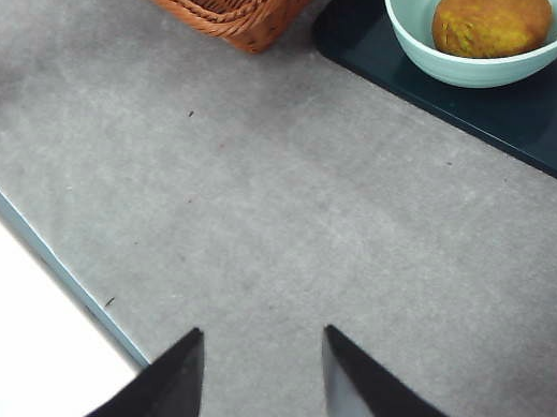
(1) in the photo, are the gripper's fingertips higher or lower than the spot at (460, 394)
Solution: higher
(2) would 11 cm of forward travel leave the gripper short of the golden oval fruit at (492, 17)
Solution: yes
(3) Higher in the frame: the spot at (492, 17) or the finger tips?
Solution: the spot at (492, 17)
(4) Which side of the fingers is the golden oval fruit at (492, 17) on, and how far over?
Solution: right: 13.8 cm
